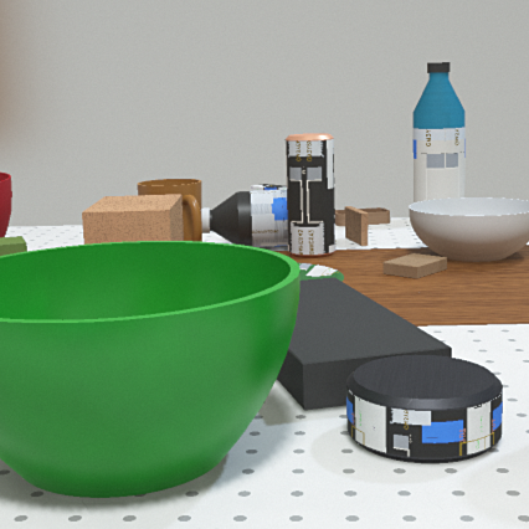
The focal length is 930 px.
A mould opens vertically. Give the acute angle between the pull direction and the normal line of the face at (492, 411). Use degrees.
90 degrees
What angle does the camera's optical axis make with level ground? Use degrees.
11 degrees
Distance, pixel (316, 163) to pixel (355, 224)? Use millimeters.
136 mm
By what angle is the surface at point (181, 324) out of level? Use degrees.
87 degrees
